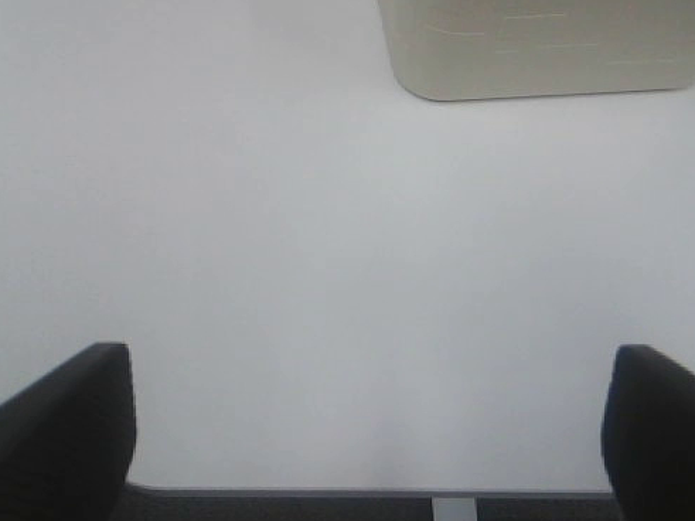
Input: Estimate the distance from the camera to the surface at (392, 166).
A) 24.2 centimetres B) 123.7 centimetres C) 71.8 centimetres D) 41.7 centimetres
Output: D)
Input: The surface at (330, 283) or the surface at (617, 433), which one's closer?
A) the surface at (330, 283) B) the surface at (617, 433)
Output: B)
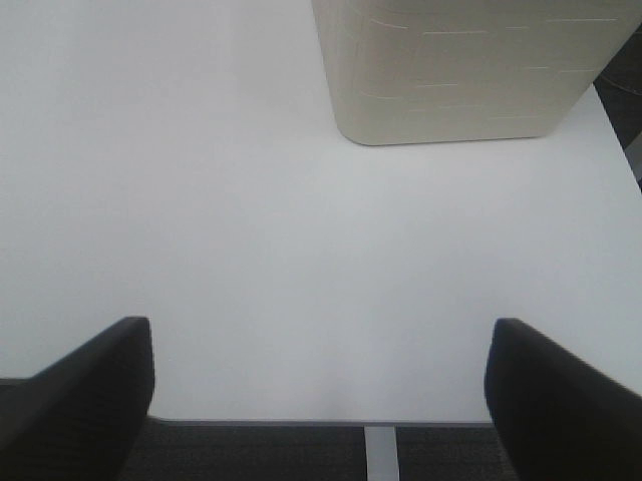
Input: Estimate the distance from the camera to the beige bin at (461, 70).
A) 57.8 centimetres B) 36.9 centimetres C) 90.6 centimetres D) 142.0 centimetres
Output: B)
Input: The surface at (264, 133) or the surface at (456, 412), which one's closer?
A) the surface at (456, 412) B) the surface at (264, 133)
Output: A)
